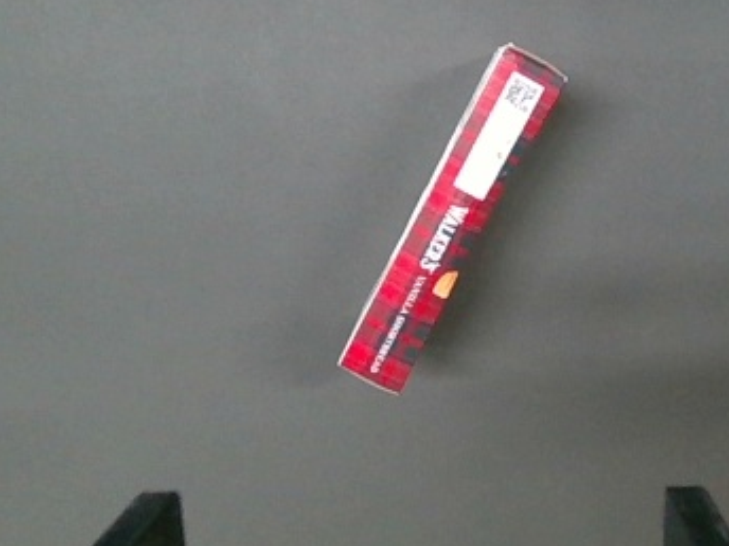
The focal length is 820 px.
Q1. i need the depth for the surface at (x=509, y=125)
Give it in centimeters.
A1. Around 45.2 centimeters.

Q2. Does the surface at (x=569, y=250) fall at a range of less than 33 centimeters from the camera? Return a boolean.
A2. false

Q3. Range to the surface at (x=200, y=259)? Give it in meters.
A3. Approximately 0.576 meters.

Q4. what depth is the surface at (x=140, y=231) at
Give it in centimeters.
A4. It's roughly 57.7 centimeters from the lens.

